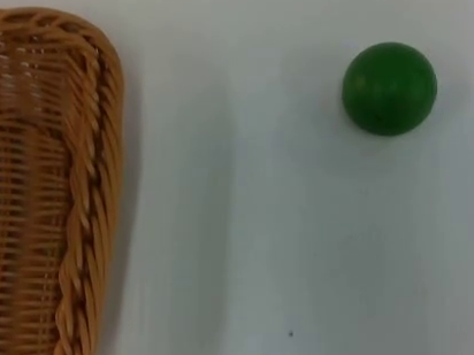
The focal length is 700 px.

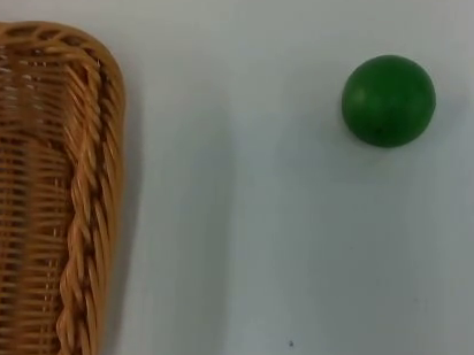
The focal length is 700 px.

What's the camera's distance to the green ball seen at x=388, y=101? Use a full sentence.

The green ball seen at x=388, y=101 is at a depth of 33.1 cm.

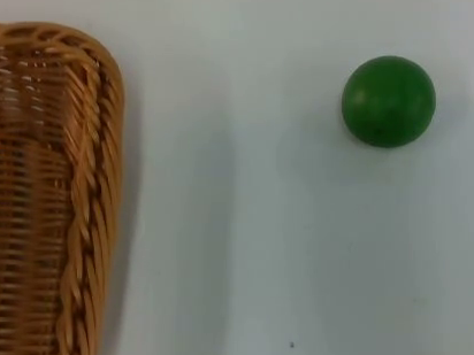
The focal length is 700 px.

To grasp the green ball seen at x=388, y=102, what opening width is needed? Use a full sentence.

In reality, the green ball seen at x=388, y=102 is 4.4 cm wide.

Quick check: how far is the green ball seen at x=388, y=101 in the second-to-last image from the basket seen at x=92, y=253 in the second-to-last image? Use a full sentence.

The segment joining the green ball seen at x=388, y=101 in the second-to-last image and the basket seen at x=92, y=253 in the second-to-last image has a length of 15.4 cm.

